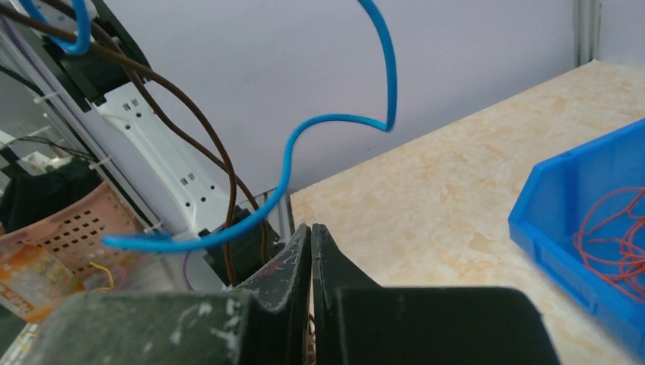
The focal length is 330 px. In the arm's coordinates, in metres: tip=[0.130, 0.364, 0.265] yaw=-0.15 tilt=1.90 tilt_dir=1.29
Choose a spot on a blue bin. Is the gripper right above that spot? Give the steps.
Blue bin: pixel (596, 169)
Where the gripper would land: below the image
Error right in the image ~ 0.251 m
Error up in the image ~ 0.179 m
Image right, in the arm's axes = (cos(yaw), sin(yaw)) = (cos(-0.15), sin(-0.15)) = (0.989, -0.149)
Image up, in the arm's axes = (-sin(yaw), cos(yaw)) = (0.149, 0.989)
Move = error right * image right + error up * image up = 0.251 * (0.989, -0.149) + 0.179 * (0.149, 0.989) = (0.275, 0.140) m
New position = tip + move = (0.130, 0.364) + (0.275, 0.140) = (0.405, 0.504) m
Length of the move = sqrt(0.275**2 + 0.140**2) = 0.309 m
Lined up (within 0.02 m)? 0.309 >= 0.02, so no
